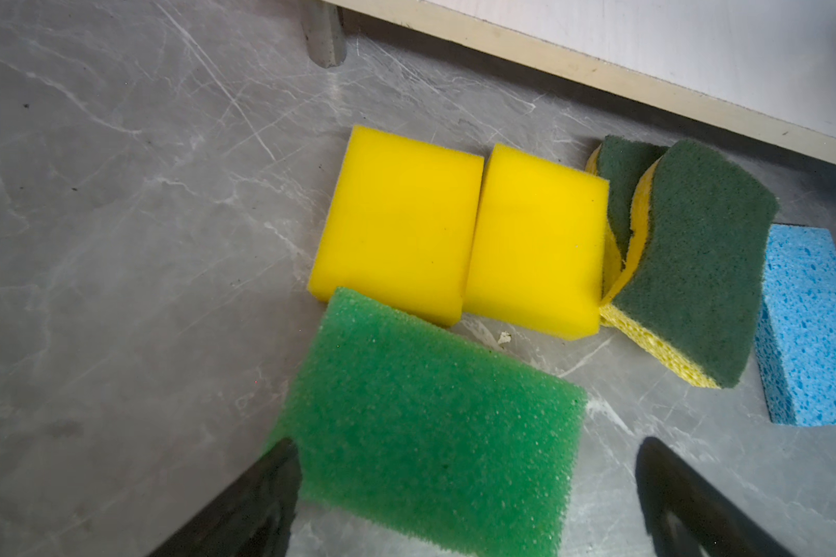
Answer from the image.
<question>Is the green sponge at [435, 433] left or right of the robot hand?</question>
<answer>left</answer>
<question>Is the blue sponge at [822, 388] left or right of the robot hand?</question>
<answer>right</answer>
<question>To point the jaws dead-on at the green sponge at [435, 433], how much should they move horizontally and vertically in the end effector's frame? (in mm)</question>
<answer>12 millimetres to the left / 27 millimetres down</answer>
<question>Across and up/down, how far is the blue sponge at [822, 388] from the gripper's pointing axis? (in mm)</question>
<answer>216 millimetres to the right / 72 millimetres down</answer>
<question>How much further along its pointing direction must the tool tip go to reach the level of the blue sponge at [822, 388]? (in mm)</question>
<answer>93 millimetres</answer>
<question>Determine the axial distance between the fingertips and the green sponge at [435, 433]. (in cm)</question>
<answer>3.0 centimetres</answer>
